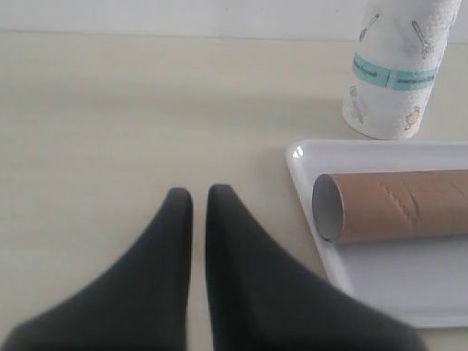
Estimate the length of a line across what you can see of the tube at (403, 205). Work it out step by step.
Real size: about 4.9 cm
Edges: (402, 172), (404, 238)
Apparent size = sqrt((404 - 402)^2 + (238 - 172)^2) = 66 px
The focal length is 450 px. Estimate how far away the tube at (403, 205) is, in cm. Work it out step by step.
Distance from the camera = focal length * real size / apparent size = 450 * 4.9 / 66 = 33.4 cm
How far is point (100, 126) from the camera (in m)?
0.476
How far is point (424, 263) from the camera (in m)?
0.337
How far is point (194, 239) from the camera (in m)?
0.354
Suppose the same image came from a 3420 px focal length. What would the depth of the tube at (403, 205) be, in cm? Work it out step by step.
Distance from the camera = focal length * real size / apparent size = 3420 * 4.9 / 66 = 253.9 cm
